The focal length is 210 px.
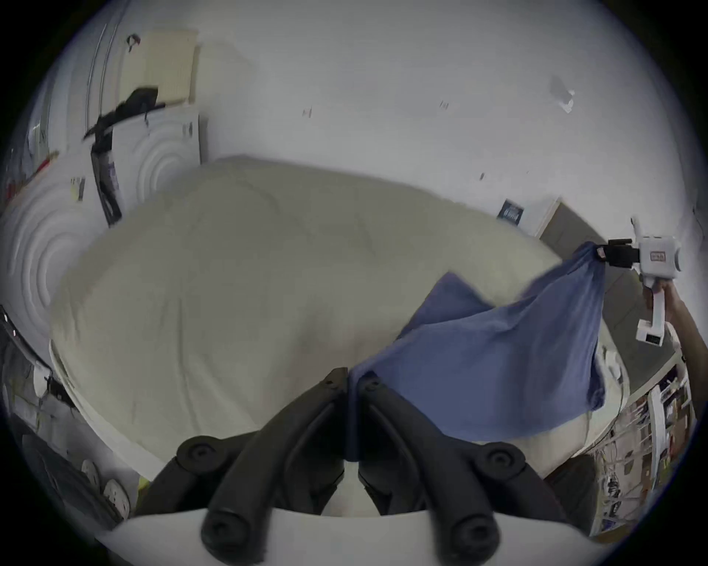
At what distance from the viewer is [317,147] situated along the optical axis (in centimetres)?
90.7

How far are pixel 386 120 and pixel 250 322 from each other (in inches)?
40.34

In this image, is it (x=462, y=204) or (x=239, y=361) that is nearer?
(x=239, y=361)

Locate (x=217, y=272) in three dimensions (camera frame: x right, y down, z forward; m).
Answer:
(-0.256, -0.022, 0.337)

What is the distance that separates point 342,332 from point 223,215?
443 mm

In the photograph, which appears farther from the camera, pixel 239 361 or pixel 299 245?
pixel 299 245

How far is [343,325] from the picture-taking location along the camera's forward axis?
0.318 metres

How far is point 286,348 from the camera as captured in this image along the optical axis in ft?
0.896

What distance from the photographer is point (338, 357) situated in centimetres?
27.9

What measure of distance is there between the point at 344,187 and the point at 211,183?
0.514 meters

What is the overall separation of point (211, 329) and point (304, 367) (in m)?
0.154

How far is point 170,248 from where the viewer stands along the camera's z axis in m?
0.350

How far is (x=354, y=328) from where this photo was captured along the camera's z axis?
1.036 feet

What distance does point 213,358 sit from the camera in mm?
235

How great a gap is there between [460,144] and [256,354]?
118.9cm

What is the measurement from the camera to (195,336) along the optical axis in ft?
0.813

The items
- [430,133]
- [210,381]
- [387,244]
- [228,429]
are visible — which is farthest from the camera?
[430,133]

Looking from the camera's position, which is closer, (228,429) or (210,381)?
(228,429)

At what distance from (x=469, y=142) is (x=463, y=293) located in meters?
0.903

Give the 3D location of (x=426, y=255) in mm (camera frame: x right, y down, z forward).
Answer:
(181, -71, 505)

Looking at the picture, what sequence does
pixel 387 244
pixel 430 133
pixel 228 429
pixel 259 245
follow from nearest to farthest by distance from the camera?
pixel 228 429
pixel 259 245
pixel 387 244
pixel 430 133

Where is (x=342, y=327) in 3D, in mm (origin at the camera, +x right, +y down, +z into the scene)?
(-18, 67, 314)

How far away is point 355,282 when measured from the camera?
38.7cm
